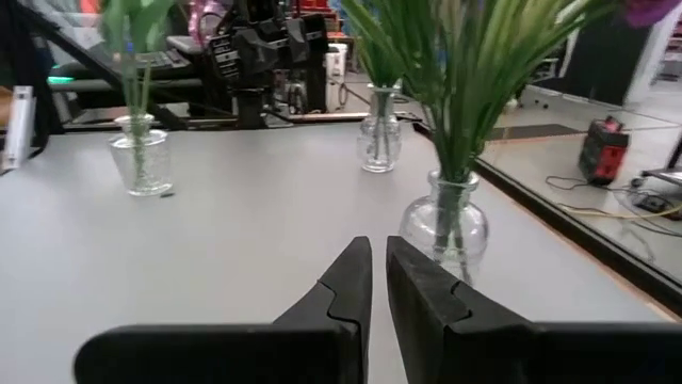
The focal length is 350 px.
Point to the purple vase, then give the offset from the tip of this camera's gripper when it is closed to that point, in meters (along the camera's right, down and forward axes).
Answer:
[448, 218], offset (0.064, 0.000, 0.141)

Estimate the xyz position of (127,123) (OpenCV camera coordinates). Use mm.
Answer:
(-277, -89, 433)

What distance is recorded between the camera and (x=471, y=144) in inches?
8.72

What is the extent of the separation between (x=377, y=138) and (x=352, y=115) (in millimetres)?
267

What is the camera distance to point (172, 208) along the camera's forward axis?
0.432 m

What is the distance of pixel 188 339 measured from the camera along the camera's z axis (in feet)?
0.111

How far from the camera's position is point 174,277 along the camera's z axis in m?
0.318

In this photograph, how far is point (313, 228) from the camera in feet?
1.305

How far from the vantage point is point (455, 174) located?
239 millimetres

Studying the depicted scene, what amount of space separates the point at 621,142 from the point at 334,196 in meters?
3.047

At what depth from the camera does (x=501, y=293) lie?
0.320 m

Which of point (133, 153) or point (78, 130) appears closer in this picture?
point (133, 153)

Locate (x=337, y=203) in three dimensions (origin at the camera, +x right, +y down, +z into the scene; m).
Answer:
(-0.010, 0.013, 0.455)

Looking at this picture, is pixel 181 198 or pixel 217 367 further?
pixel 181 198

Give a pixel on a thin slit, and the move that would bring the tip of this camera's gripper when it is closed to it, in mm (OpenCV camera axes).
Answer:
(378, 256), offset (-2, -2, -21)

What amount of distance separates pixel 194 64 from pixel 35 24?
386mm

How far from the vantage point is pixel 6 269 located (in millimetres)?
325

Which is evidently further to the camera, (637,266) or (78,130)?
(78,130)

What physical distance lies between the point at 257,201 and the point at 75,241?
0.200m
